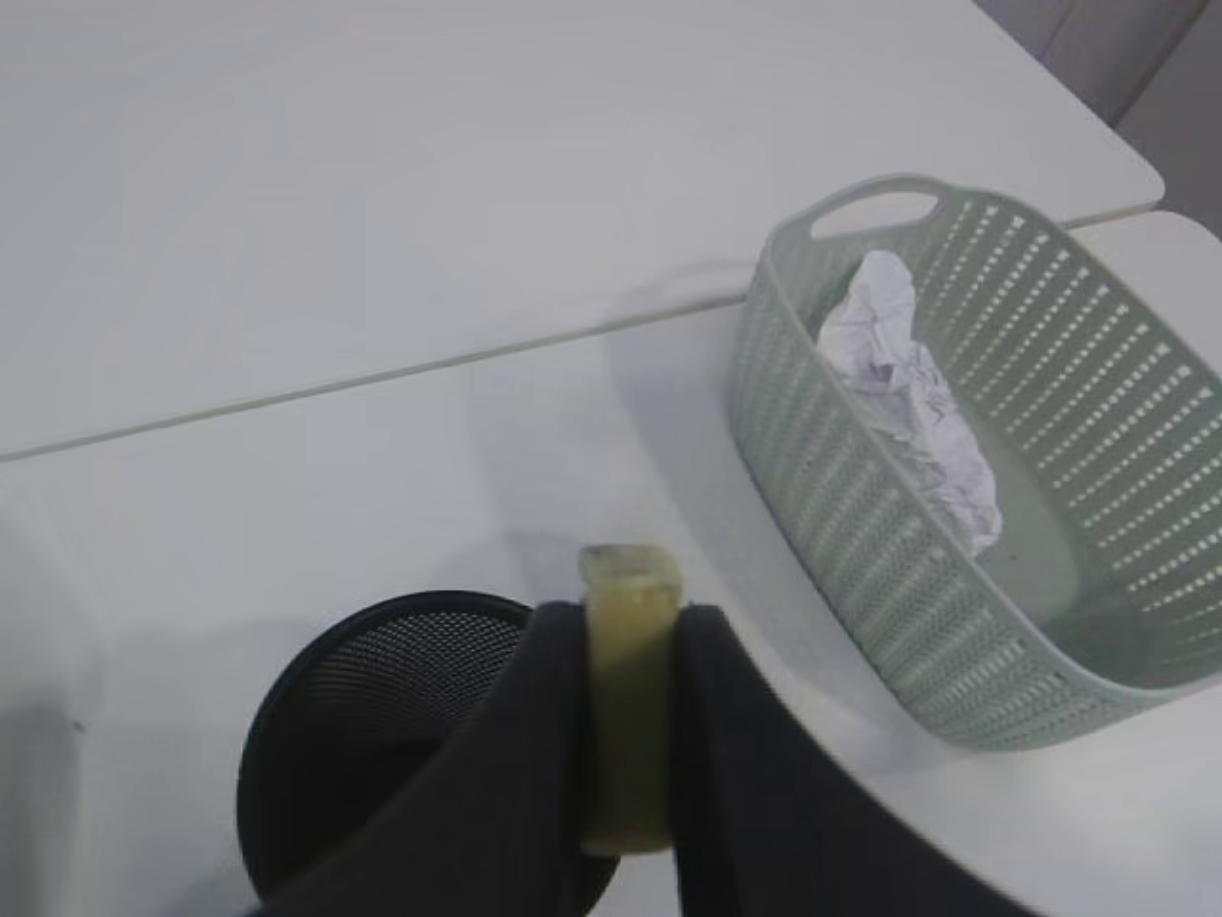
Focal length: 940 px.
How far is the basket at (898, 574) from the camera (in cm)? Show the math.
True span ≈ 21.1 cm
Edges: (850, 187), (1143, 708)
Span in the image = √((1143 - 850)² + (708 - 187)²) = 598 px
Distance = focal length × true span / span in the image = 940 × 21.1 / 598 = 33.2 cm
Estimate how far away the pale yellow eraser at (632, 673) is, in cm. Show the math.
True span ≈ 3.6 cm
Edges: (632, 545), (634, 854)
Span in the image = √((634 - 632)² + (854 - 545)²) = 309 px
Distance = focal length × true span / span in the image = 940 × 3.6 / 309 = 11.0 cm
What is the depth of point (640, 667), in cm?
11.0
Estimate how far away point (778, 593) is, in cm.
36.6
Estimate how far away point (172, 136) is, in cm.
45.4
